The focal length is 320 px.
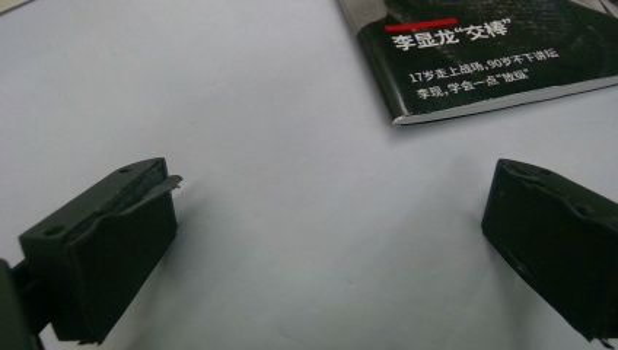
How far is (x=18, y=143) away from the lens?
4.16 inches

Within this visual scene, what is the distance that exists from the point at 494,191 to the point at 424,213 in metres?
0.023

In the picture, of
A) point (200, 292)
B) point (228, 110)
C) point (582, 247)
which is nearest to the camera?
point (582, 247)

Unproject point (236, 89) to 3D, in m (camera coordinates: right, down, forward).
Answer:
(-0.026, -0.031, 0.116)

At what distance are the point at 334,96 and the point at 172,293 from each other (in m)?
0.082

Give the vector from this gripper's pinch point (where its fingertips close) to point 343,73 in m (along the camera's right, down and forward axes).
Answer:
(0.003, -0.040, 0.008)

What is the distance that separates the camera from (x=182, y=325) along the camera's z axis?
0.279 feet

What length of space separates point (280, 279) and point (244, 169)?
0.119 ft

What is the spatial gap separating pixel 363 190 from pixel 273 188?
0.029 m

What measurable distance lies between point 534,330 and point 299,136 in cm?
8.8

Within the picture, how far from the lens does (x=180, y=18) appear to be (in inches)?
5.10

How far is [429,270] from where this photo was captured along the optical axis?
0.300 ft

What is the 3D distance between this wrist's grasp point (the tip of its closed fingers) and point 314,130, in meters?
0.019

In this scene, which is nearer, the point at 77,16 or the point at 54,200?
the point at 54,200

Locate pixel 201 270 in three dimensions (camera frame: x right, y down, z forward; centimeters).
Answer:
(-3.1, 2.7, 9.1)

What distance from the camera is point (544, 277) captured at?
0.068m

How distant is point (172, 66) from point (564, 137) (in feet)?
0.475

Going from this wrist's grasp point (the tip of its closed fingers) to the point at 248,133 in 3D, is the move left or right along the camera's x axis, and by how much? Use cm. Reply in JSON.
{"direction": "left", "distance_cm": 3.1}

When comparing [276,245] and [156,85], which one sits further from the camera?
[156,85]

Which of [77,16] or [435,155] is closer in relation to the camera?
[435,155]

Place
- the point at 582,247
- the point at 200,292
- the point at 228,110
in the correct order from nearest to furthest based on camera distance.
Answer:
1. the point at 582,247
2. the point at 200,292
3. the point at 228,110

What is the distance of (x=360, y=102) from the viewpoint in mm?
114

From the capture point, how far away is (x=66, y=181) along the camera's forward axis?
0.101m

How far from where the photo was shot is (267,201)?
99 mm

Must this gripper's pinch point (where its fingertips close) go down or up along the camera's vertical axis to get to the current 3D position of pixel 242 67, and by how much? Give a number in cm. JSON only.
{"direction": "up", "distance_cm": 4.3}

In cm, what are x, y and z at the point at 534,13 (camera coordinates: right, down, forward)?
(9.1, -6.5, 12.7)

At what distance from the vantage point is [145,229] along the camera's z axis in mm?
72
